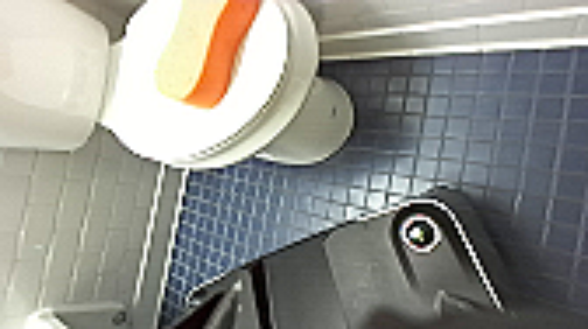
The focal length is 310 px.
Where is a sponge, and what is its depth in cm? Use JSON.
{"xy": [215, 22], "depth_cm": 45.4}
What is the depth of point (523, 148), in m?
0.640
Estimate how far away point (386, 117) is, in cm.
80.3
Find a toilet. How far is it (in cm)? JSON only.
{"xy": [278, 120], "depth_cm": 51.3}
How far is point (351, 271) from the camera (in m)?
0.544
